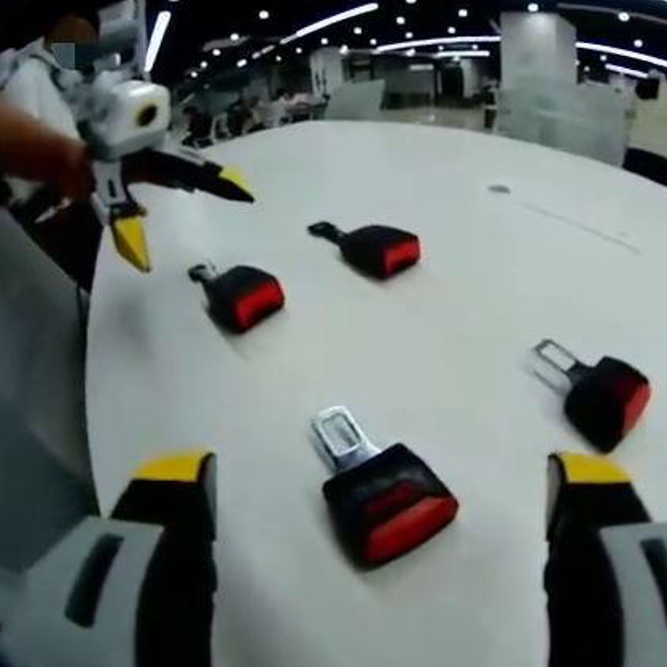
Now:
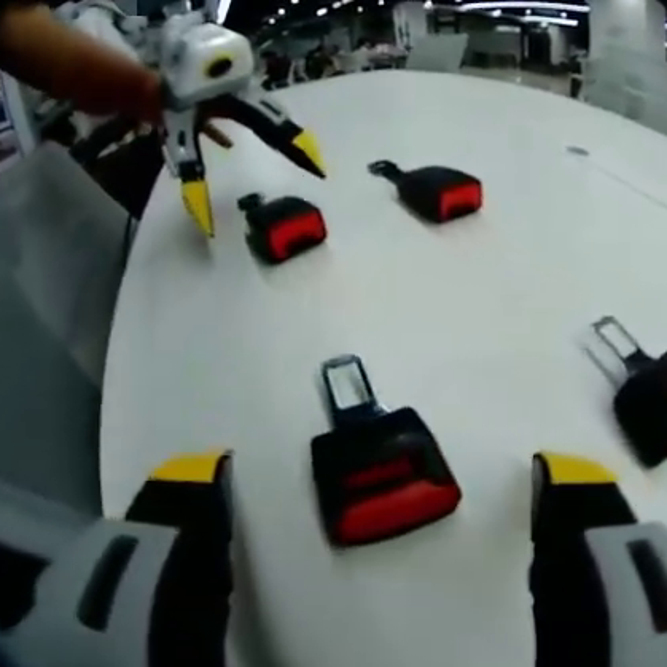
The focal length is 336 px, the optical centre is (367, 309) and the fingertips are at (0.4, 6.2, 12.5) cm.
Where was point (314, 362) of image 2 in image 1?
[301, 419]
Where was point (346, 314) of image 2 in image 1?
[317, 372]
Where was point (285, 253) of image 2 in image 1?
[249, 322]
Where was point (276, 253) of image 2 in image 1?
[240, 323]
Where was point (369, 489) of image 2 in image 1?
[382, 514]
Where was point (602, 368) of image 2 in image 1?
[548, 383]
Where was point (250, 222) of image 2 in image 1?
[208, 294]
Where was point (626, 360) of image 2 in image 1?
[568, 372]
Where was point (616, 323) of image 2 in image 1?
[554, 344]
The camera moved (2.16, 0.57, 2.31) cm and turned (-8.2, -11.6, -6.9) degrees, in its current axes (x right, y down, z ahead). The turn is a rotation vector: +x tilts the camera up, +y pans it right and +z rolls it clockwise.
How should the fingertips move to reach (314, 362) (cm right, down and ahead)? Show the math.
Match in image 1: (301, 419)
Lens distortion: too large to triangulate
Depth ≈ 18.1 cm
Right of the camera = (x - centre x) · depth / focal length = (314 - 367) · 18.1 / 336 = -2.9 cm
Down from the camera = (y - centre y) · depth / focal length = (362 - 309) · 18.1 / 336 = 2.9 cm
Offset = (right, down, depth) - fingertips = (-2.9, 2.9, 18.1) - (0.4, 6.2, 12.5) = (-3.3, -3.3, 5.6) cm
Is that point where the fingertips would close? no
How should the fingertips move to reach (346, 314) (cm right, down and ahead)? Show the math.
Match in image 1: (317, 372)
Lens distortion: small
With the camera's turn undone = (317, 372) rotated by (8.2, 11.6, 6.9) degrees = (381, 321)
Parallax in x = 381 - 346 = 35 px
Pixels from centre = 381 - 367 = 14 px
Depth = (focal length · move right - pixels from centre · move ahead) / parallax = (336 · 2.16 - 14 · 2.31) / 35 = (725.76 - 32.34) / 35 = 693.42 / 35 = 19.8 cm
Right of the camera = (x - centre x) · depth / focal length = (346 - 367) · 19.8 / 336 = -1.2 cm
Down from the camera = (y - centre y) · depth / focal length = (314 - 309) · 19.8 / 336 = 0.3 cm
Offset = (right, down, depth) - fingertips = (-1.2, 0.3, 19.8) - (0.4, 6.2, 12.5) = (-1.6, -5.9, 7.3) cm
Is that point where the fingertips would close? no
